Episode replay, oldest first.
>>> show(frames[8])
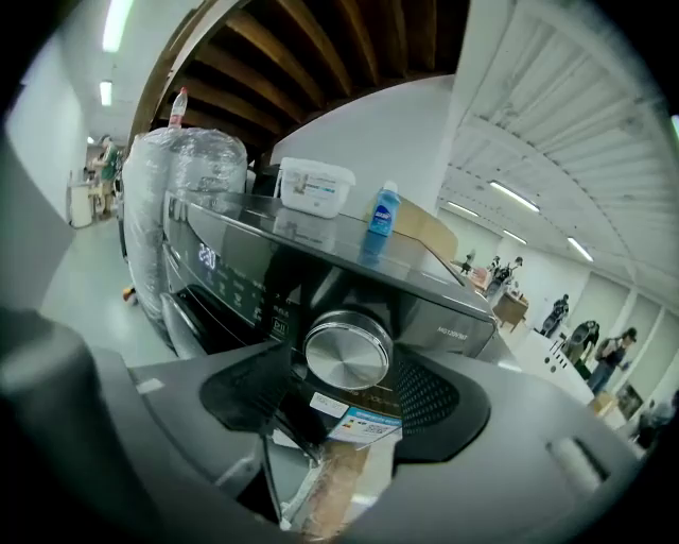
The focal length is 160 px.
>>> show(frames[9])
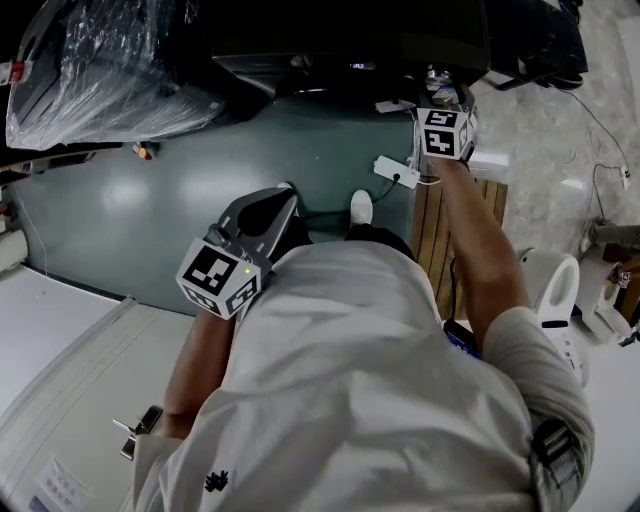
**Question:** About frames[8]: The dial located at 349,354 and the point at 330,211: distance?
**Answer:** About 27.9 cm.

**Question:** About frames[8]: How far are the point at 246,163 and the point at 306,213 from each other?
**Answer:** About 69.9 cm.

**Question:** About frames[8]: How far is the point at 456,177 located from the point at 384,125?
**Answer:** About 341.6 cm.

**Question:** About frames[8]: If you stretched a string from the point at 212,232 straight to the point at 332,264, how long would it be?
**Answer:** About 13.9 cm.

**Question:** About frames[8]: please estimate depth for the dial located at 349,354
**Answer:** About 9.8 cm.

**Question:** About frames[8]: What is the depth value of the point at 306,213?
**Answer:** About 32.7 cm.

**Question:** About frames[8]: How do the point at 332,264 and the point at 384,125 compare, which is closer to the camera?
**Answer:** The point at 332,264.

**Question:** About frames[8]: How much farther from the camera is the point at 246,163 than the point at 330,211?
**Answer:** About 36.9 cm.

